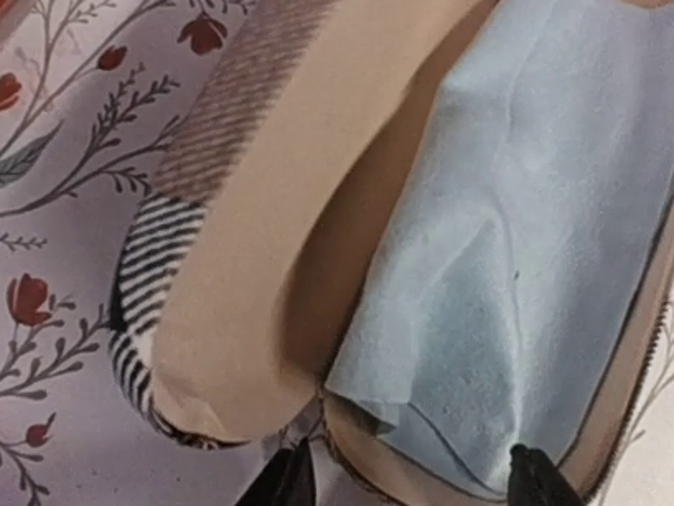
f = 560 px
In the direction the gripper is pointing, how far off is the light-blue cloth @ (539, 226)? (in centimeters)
around 4.6 cm

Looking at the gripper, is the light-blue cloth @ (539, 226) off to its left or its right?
right

